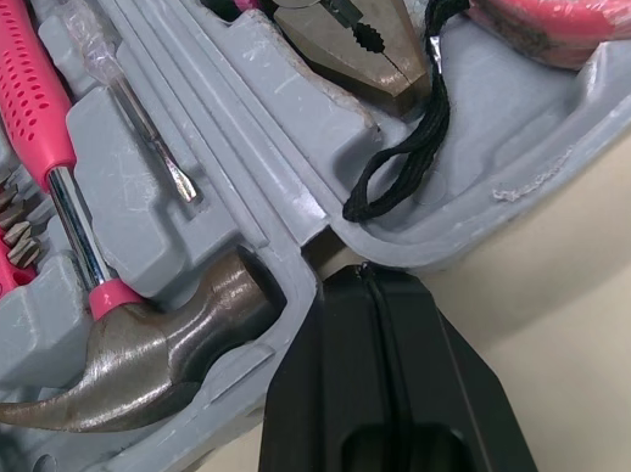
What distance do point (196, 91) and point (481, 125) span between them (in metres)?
0.069

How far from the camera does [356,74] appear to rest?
10.1 centimetres

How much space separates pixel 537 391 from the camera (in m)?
0.096

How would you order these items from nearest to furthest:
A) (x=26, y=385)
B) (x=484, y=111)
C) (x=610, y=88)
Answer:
(x=610, y=88) < (x=484, y=111) < (x=26, y=385)

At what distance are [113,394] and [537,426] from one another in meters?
0.089

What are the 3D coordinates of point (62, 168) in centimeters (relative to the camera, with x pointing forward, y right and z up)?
(13.5, -7.2, 1.9)

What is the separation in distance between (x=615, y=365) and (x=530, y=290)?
0.022 m

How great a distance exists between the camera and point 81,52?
0.154 meters

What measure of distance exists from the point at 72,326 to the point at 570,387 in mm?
112

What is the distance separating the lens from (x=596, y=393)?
0.094 m

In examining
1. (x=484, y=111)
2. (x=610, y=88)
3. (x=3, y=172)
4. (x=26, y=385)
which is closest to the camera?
(x=610, y=88)

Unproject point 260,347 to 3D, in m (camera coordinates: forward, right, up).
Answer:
(0.094, -0.011, -0.022)

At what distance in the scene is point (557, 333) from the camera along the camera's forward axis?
97mm

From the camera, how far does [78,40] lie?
0.155 m

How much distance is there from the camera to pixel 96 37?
5.92 inches

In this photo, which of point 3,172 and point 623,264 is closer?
point 623,264

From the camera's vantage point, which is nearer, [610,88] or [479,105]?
[610,88]

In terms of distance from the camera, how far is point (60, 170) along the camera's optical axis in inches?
5.32

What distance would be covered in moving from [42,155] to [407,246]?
111 mm

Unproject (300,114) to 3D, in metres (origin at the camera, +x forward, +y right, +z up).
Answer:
(0.103, -0.003, 0.026)

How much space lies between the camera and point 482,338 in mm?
98

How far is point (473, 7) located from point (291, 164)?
5.3 centimetres

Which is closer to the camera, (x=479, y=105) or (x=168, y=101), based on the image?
(x=479, y=105)
